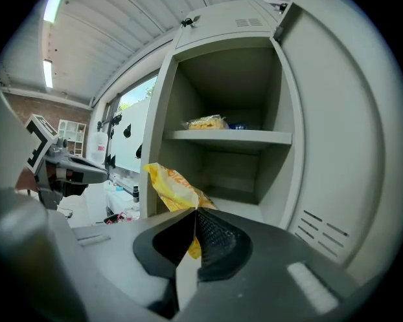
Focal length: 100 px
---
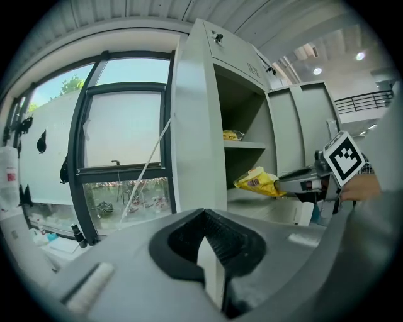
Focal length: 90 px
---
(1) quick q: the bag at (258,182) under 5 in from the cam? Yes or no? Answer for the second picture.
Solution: no
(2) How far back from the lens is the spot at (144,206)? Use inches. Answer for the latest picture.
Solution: 32.3
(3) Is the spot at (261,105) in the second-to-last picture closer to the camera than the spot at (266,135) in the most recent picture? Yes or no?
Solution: no
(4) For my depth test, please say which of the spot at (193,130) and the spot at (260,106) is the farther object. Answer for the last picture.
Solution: spot at (260,106)
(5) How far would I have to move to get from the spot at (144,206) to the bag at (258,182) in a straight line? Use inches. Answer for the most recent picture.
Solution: 40.6
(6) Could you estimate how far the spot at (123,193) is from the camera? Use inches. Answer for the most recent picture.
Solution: 27.2
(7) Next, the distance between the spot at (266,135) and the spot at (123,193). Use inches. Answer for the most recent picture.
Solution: 43.5
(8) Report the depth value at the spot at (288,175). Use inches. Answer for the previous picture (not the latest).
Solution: 5.5
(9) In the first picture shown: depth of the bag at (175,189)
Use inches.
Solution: 4.8
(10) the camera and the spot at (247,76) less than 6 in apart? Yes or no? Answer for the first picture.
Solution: no
